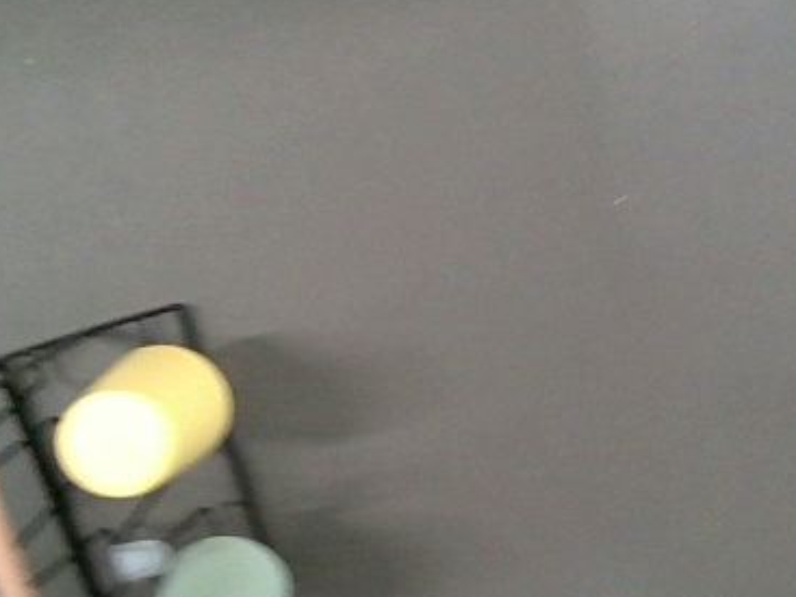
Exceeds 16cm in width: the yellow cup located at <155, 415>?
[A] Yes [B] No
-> B
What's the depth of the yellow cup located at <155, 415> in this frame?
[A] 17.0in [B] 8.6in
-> A
